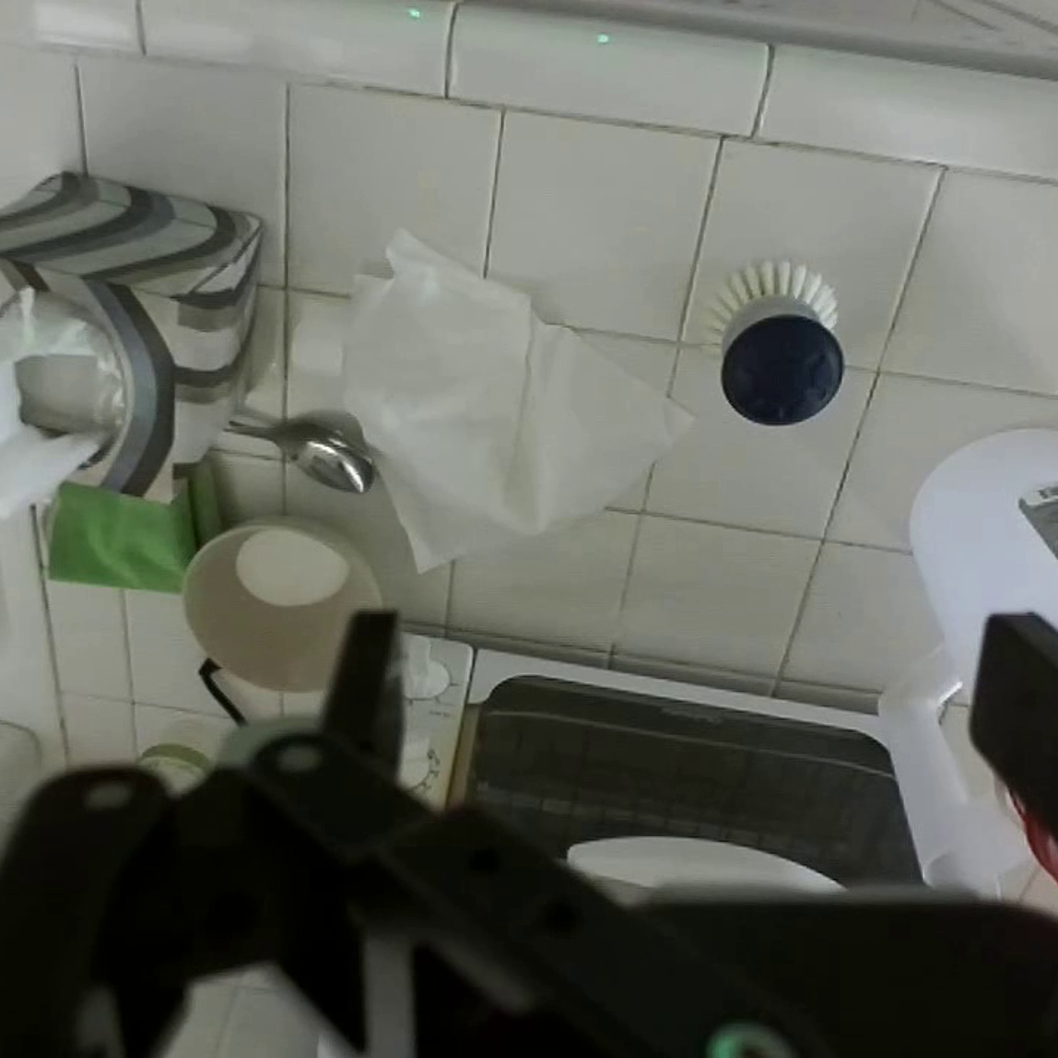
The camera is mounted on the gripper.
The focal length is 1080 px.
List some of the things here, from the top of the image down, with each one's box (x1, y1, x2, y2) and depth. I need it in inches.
1. white paper towel: [342, 232, 692, 572], 24.9 in
2. metal spoon: [226, 413, 376, 494], 25.6 in

